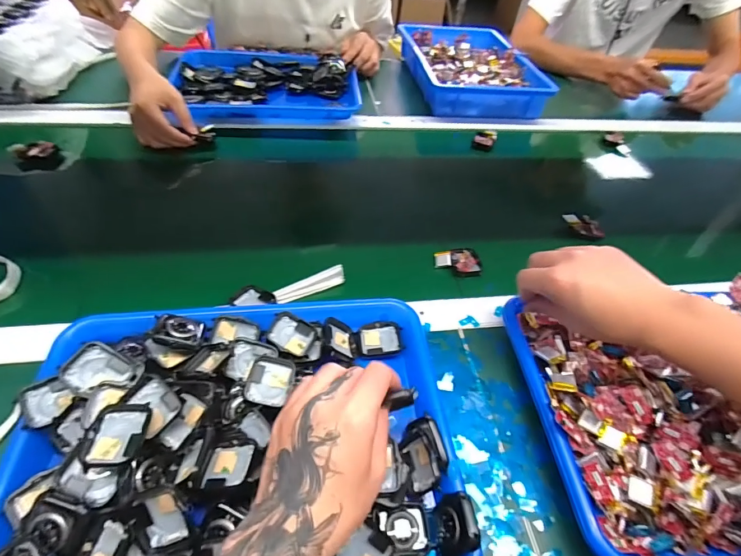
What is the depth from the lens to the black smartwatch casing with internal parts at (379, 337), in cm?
41.1
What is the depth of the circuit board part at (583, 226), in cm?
57.6
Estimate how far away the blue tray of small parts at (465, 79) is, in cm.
86.6
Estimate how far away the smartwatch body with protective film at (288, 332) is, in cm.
37.8
